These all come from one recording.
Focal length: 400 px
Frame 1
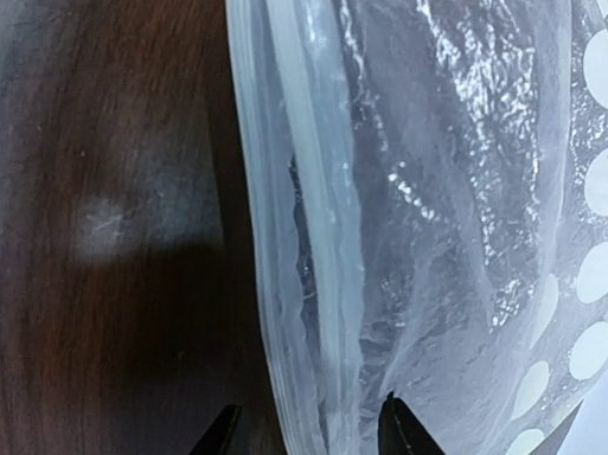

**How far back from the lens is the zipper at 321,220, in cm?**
10.7 centimetres

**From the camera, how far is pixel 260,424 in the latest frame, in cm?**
12.2 centimetres

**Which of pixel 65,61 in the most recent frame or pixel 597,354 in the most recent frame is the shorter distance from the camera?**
pixel 65,61 in the most recent frame

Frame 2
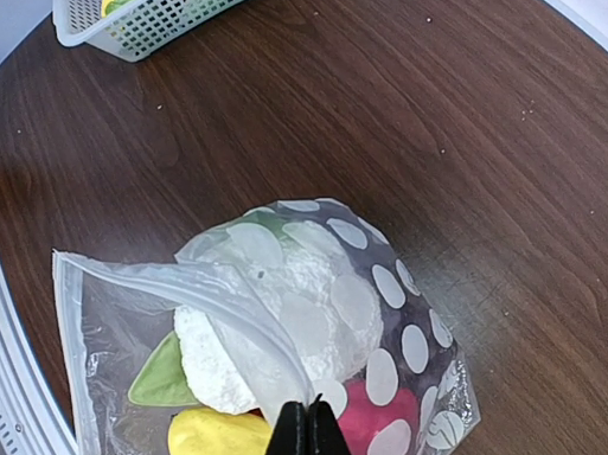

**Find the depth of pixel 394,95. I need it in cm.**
35.6 centimetres

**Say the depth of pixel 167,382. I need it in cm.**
19.8 centimetres

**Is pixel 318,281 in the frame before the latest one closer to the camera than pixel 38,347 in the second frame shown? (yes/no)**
yes

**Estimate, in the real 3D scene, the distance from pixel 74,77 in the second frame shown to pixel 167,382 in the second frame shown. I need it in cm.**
45.0 centimetres

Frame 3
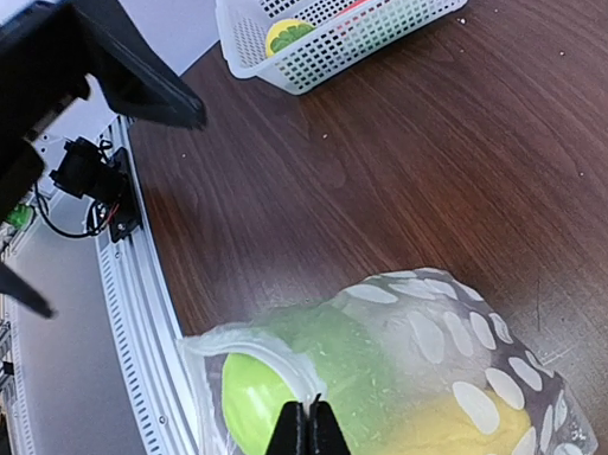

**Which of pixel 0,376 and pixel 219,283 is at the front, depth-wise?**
pixel 219,283

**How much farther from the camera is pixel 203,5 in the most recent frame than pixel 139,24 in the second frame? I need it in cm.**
31.1 centimetres

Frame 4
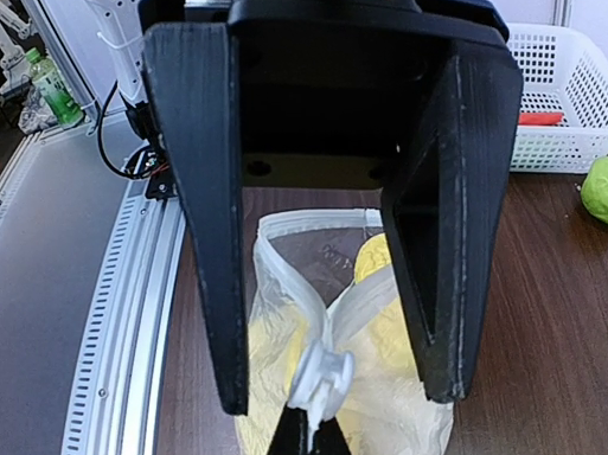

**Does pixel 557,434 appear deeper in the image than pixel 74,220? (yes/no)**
no

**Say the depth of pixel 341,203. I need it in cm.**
50.0 centimetres

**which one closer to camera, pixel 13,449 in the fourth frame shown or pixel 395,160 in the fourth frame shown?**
pixel 395,160 in the fourth frame shown

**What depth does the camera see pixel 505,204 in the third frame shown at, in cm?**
34.8 centimetres

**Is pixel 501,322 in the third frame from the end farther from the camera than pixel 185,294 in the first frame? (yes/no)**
yes

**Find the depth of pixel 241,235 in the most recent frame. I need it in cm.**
7.2 centimetres

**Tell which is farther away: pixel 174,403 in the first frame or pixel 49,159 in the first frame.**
pixel 174,403 in the first frame

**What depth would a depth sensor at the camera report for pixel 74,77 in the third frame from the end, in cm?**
45.5 centimetres

